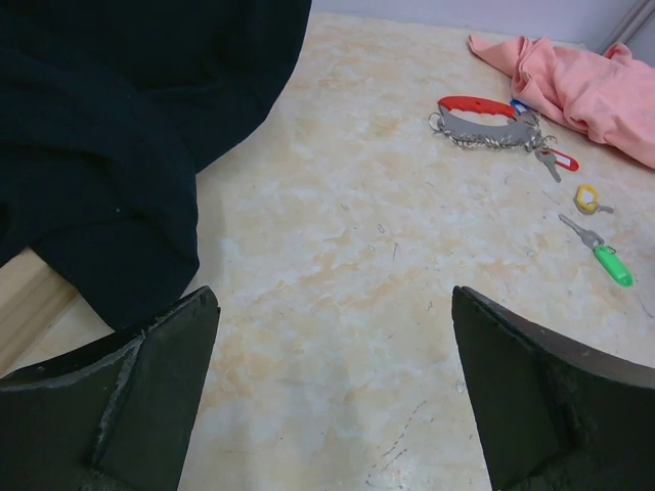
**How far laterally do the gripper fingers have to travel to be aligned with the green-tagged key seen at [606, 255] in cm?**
Right by 28.0 cm

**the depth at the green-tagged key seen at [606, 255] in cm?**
40.9 cm

